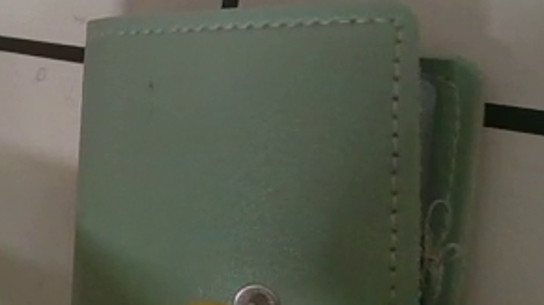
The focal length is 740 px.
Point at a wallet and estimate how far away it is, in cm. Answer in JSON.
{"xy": [275, 156], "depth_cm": 12.4}
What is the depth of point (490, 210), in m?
0.12
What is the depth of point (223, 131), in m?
0.13
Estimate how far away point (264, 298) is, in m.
0.12
